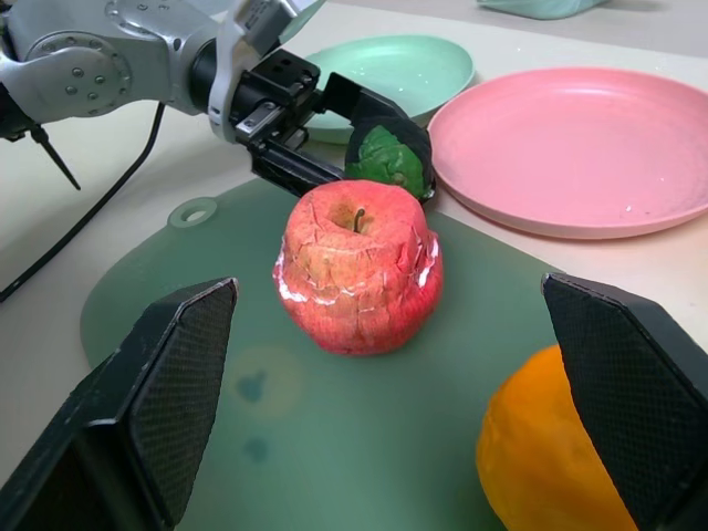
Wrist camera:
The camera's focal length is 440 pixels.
Estimate how far from the lens point column 604, row 412 is. Report lengths in cm.
=> Somewhere near 7.8 centimetres.
Please determine how far apart point column 301, row 460 and point column 367, row 305 are. Report lengths in cm.
=> Just about 7.0 centimetres.
Point column 604, row 412 from point column 541, row 194, distance? Report lengths in cm.
=> The distance is about 22.1 centimetres.
Length of the straight line joining point column 605, row 279 and point column 206, row 297? Report lengths in cm.
=> Straight line: 21.1 centimetres.
